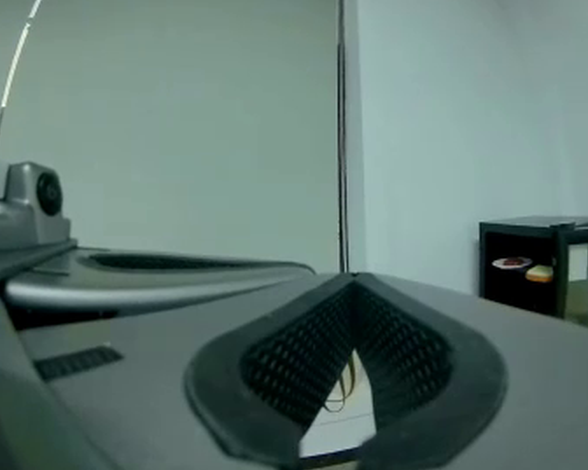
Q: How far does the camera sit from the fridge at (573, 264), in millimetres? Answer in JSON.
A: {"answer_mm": 514}
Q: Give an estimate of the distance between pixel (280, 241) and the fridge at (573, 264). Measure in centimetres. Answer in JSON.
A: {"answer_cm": 108.2}
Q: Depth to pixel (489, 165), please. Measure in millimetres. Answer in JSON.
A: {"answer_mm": 982}
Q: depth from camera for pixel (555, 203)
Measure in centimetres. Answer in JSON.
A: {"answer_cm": 93.5}
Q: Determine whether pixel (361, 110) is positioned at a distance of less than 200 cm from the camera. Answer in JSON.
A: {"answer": true}
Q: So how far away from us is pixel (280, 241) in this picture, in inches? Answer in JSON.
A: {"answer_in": 48.1}
